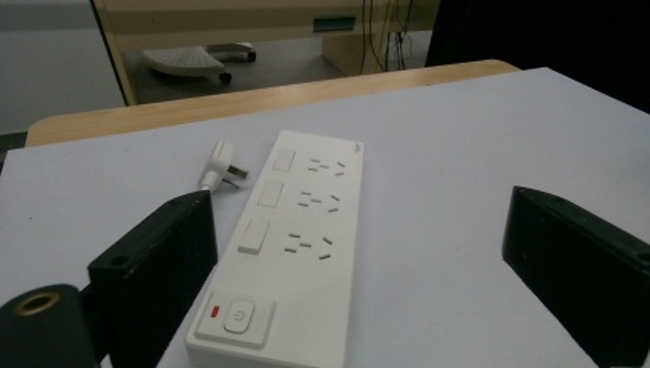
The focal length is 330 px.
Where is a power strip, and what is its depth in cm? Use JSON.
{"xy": [269, 322], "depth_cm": 18.4}
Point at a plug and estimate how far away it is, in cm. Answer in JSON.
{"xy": [219, 166], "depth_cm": 27.4}
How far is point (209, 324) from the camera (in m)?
0.180
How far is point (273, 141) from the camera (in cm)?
36.0
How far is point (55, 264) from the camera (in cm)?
22.6
